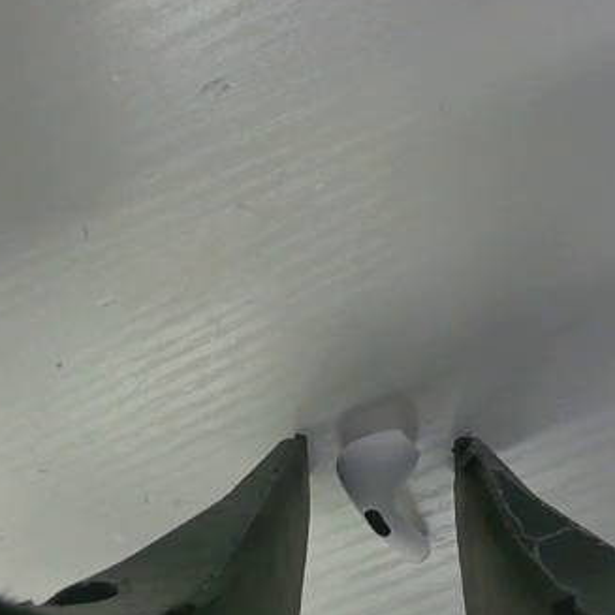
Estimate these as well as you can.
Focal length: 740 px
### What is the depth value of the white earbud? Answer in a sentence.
I'd estimate 14 cm.

